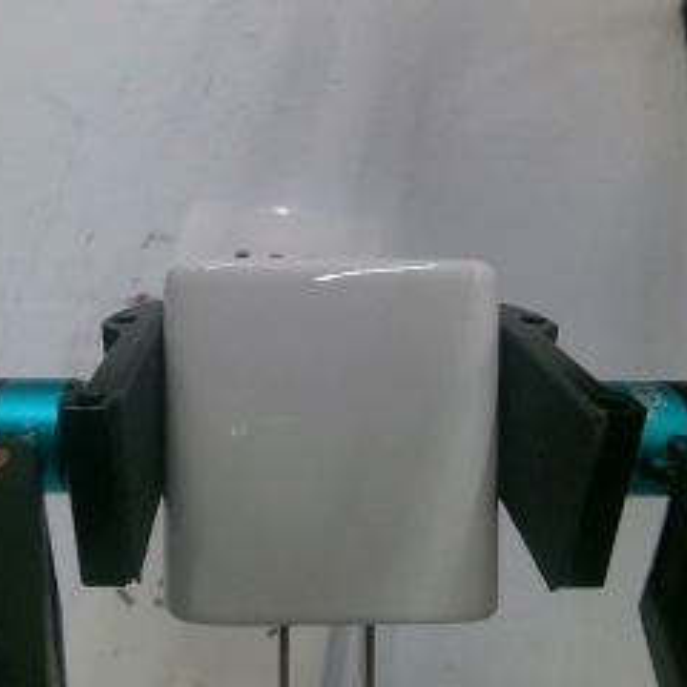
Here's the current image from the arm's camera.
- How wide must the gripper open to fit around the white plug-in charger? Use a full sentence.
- The width of the white plug-in charger is 0.047 metres.
